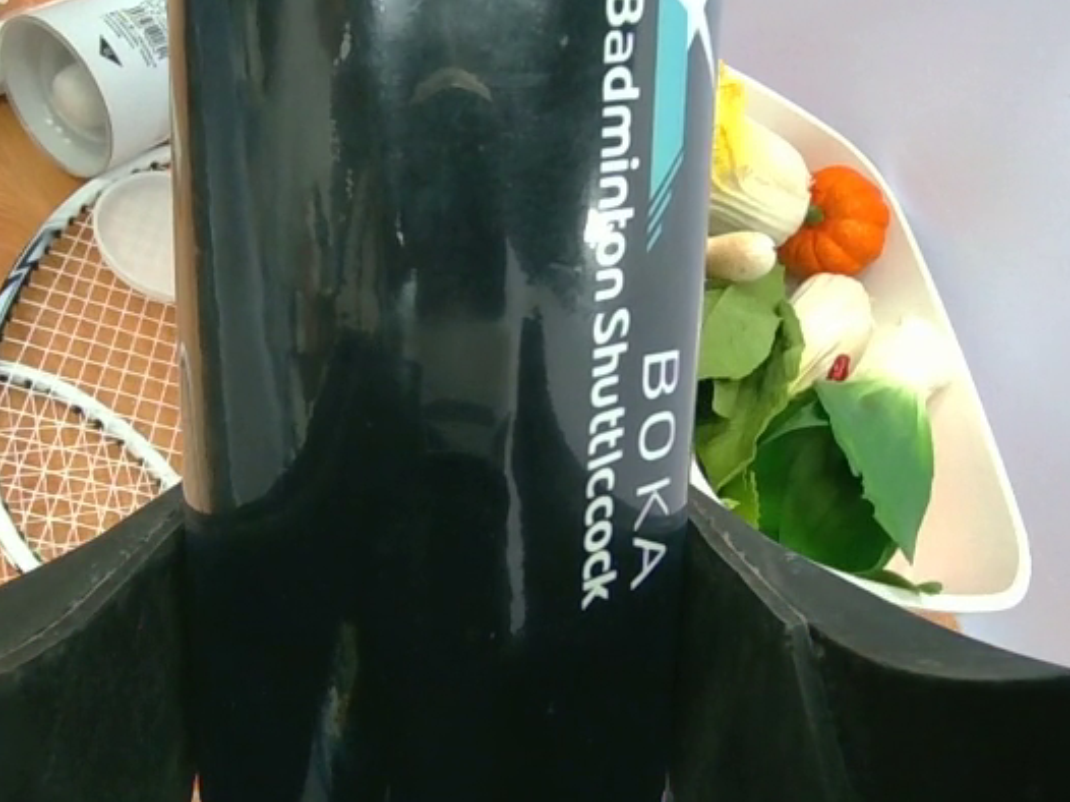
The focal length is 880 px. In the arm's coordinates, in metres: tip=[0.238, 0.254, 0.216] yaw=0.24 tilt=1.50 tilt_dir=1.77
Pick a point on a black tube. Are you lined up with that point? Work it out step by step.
Black tube: at (446, 64)
Going straight down, the gripper lands at: (399, 501)
Offset right in the picture ≈ -0.038 m, after correcting for the viewing angle (in raw pixels, the point is right of the landing spot)
Offset up in the picture ≈ 0.001 m
Picture right, in the arm's axes = (cos(yaw), sin(yaw)) = (cos(0.24), sin(0.24)) = (0.971, 0.238)
Picture up, in the arm's axes = (-sin(yaw), cos(yaw)) = (-0.238, 0.971)
Move = offset right × picture right + offset up × picture up = -0.038 × (0.971, 0.238) + 0.001 × (-0.238, 0.971) = (-0.037, -0.008) m
Target = tip + move = (0.238, 0.254) + (-0.037, -0.008) = (0.201, 0.246) m
Length of the move = √((-0.037)² + (-0.008)²) = 0.038 m
Lined up (within 0.02 m)? 0.038 ≥ 0.02, so no
